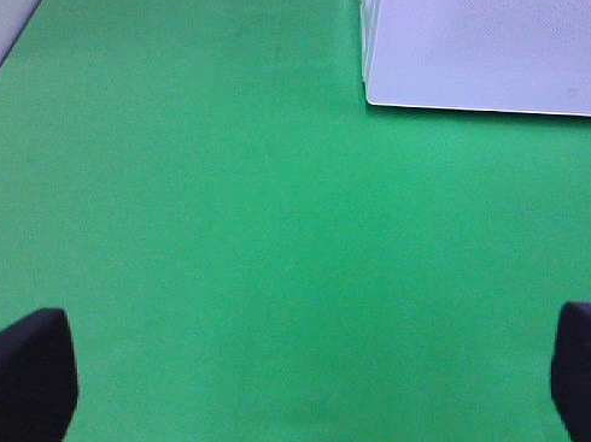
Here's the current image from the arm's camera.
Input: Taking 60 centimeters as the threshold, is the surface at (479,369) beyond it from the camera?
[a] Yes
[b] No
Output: [b] No
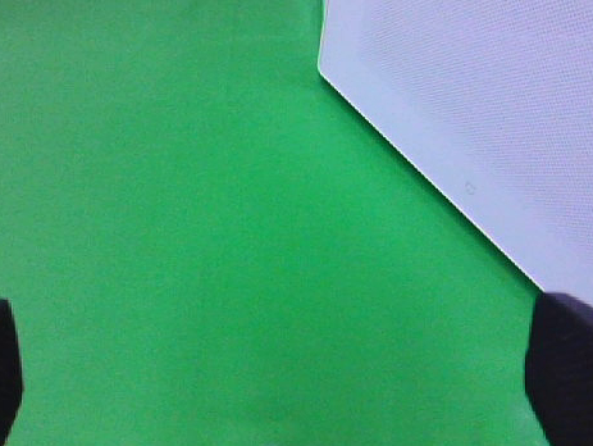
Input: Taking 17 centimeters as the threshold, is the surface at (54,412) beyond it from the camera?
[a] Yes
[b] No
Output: [a] Yes
